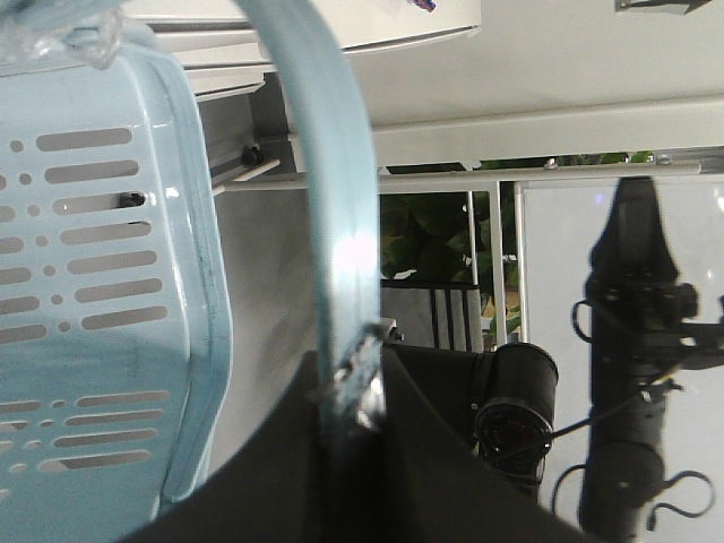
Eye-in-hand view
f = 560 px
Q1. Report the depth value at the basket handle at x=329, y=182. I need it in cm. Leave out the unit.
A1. 8.5

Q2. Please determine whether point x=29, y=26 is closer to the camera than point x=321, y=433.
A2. No.

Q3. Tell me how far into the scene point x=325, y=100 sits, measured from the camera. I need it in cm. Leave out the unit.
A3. 8.6

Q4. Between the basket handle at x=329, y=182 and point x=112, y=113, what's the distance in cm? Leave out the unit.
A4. 23.6

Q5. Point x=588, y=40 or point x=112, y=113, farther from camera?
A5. point x=588, y=40

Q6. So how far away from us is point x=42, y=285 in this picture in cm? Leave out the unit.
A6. 30.6

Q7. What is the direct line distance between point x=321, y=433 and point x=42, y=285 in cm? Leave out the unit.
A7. 27.9

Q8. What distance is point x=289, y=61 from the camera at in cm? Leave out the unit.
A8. 8.4

